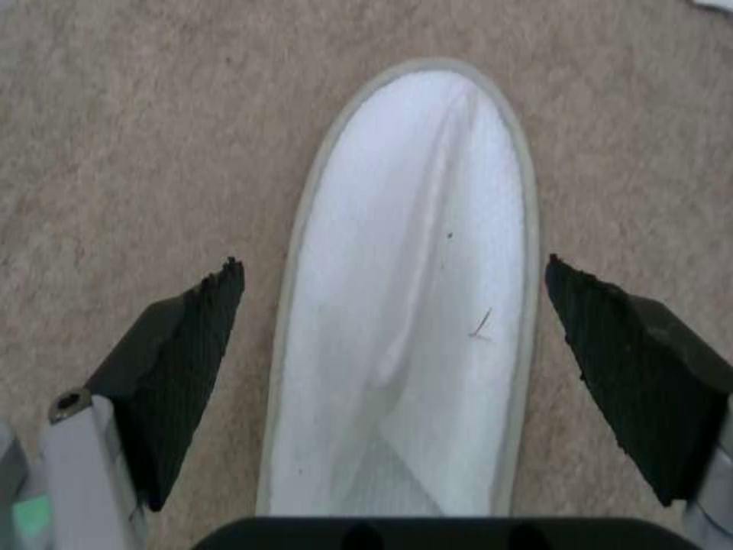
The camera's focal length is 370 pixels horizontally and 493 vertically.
the point at (x=436, y=26) depth estimate (centimetres)	21.8
front-most of the point at (x=408, y=484), the point at (x=145, y=97)	point at (x=408, y=484)
real distance the point at (x=145, y=97) to the point at (x=257, y=175) (centimetres)	8.8
distance from camera to the point at (x=257, y=175) (centimetres)	20.4
farther item, the point at (x=25, y=63) vs the point at (x=707, y=218)	point at (x=25, y=63)
